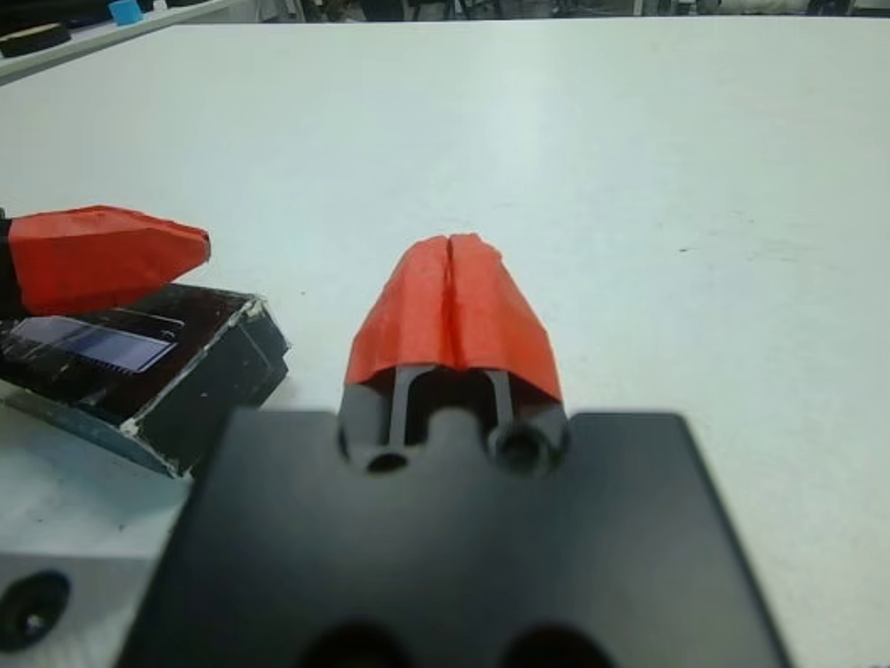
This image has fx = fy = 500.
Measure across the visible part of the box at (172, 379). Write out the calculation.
Physical span: about 8.5 cm
Opposite edges: (4, 355), (269, 393)
Span in the image = sqrt((269 - 4)^2 + (393 - 355)^2) = 268 px
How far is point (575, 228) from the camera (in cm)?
23.9
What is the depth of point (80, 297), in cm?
14.2
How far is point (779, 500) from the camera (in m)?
0.127
